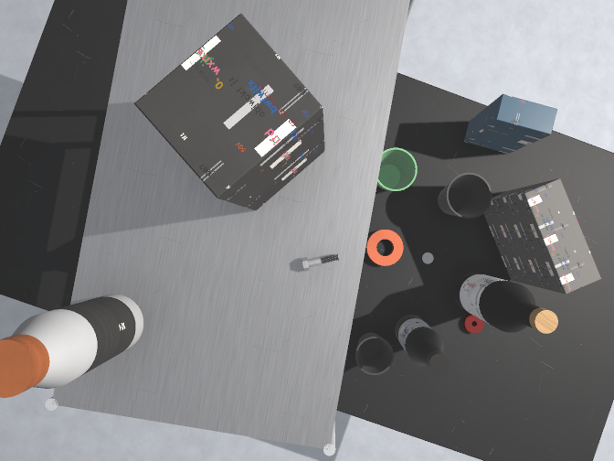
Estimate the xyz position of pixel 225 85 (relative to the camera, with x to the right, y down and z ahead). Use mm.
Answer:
(-41, -74, 244)

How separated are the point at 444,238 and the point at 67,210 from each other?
707 millimetres

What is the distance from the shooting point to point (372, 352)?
87.4cm

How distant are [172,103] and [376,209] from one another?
0.667m

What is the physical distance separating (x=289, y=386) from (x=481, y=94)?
1604mm

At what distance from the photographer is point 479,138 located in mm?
823

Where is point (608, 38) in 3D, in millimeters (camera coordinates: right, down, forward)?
(1135, -720, 1667)

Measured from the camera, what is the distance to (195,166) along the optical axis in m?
0.244

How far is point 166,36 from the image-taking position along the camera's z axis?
37.8cm

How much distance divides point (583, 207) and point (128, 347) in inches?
33.14

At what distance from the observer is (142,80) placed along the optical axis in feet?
1.243

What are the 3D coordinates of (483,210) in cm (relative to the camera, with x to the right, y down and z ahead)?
(29.6, -3.3, 75.9)

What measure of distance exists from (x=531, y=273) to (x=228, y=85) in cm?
67.7

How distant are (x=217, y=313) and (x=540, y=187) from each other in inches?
20.43

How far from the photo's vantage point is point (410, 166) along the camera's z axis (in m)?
0.804

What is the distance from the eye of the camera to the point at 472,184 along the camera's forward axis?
804mm

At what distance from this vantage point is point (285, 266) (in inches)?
14.65

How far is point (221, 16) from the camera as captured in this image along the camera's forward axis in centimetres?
37.6
